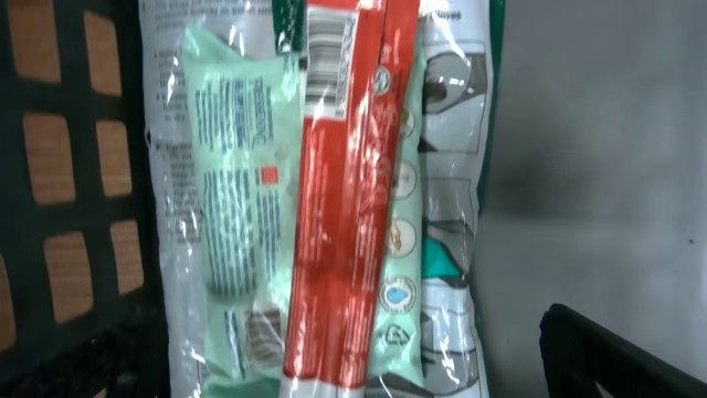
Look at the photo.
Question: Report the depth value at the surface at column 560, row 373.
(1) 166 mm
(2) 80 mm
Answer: (2) 80 mm

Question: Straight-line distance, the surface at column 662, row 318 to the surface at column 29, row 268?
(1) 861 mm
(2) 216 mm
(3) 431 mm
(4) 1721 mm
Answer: (2) 216 mm

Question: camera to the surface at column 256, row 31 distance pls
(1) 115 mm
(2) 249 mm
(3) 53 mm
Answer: (1) 115 mm

